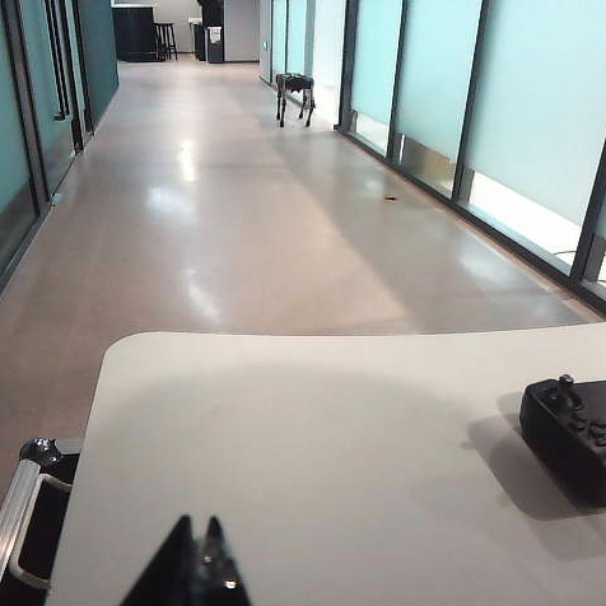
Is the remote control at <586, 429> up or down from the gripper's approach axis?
Down
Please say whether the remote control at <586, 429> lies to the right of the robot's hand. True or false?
True
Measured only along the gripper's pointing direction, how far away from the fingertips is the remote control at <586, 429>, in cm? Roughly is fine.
27 cm
